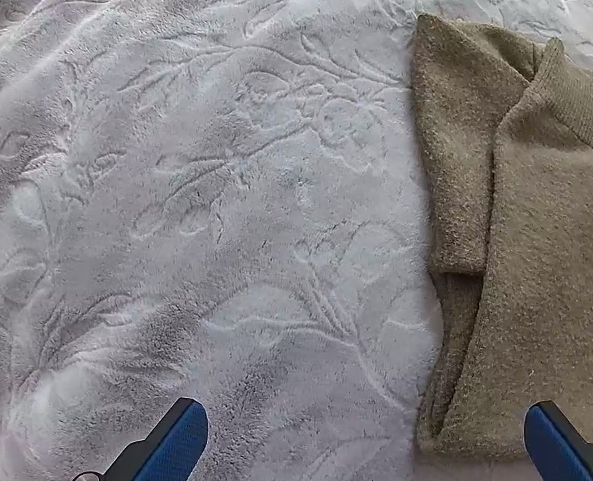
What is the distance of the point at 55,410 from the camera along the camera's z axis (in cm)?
12.8

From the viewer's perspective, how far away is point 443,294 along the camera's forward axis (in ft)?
0.54

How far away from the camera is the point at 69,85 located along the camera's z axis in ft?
0.53

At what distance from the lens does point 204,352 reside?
0.14 metres

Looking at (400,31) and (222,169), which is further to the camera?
(400,31)

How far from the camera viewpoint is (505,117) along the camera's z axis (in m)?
0.19

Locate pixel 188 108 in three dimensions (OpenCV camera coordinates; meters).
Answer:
(-0.052, -0.062, 0.167)

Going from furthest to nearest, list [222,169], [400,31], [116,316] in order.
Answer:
1. [400,31]
2. [222,169]
3. [116,316]

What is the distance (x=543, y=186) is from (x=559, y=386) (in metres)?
0.11

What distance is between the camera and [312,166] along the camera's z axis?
172 millimetres

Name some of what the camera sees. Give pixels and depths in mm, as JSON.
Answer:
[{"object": "lavender embossed blanket", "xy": [175, 179], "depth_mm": 159}]

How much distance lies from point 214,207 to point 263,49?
88mm

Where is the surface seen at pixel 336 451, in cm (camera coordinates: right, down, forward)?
(1.4, 8.7, 14.0)

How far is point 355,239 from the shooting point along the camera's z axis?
6.60 inches

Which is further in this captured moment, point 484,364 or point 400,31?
point 400,31

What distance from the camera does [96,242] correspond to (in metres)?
0.15

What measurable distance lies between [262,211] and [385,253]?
0.06 meters

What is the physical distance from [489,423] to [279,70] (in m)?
0.20
